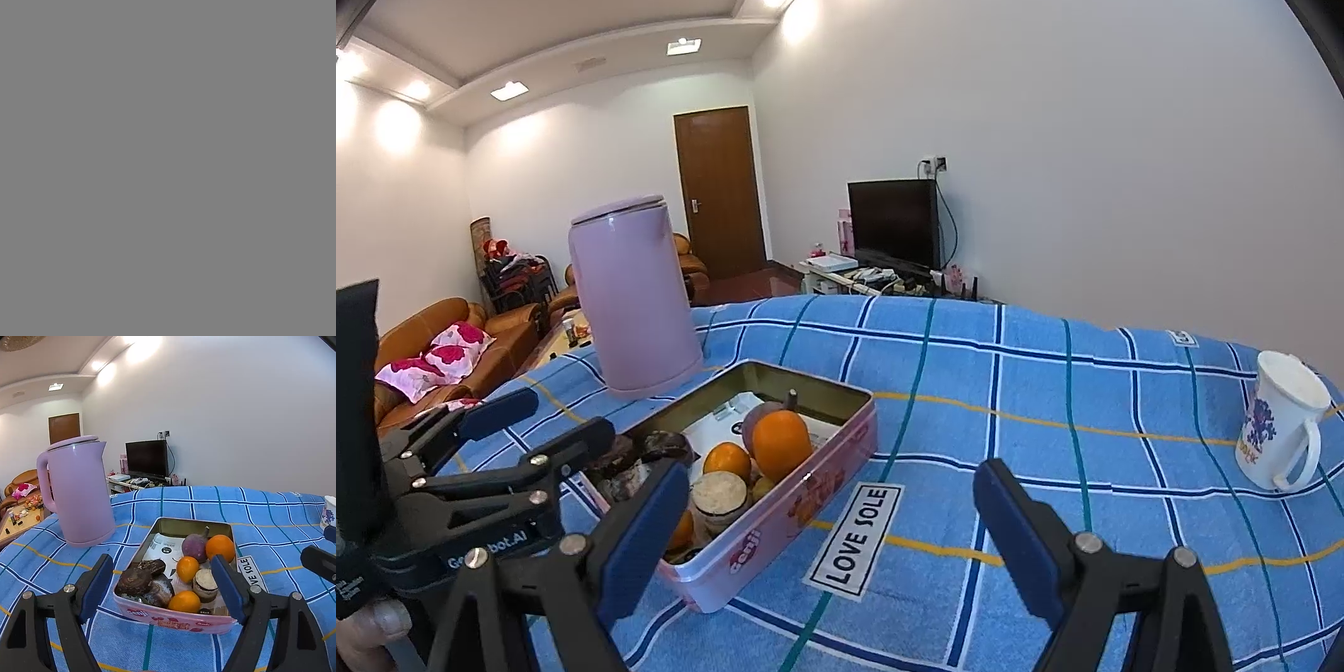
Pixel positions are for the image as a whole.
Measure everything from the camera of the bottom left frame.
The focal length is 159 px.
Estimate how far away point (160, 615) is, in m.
0.147
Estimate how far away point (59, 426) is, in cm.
304.5
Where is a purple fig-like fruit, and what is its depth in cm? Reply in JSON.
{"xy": [194, 547], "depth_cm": 24.3}
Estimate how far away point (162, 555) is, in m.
0.285
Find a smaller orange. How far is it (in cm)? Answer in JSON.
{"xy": [187, 568], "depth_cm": 21.6}
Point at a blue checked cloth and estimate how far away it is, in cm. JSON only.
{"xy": [276, 517], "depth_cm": 37.0}
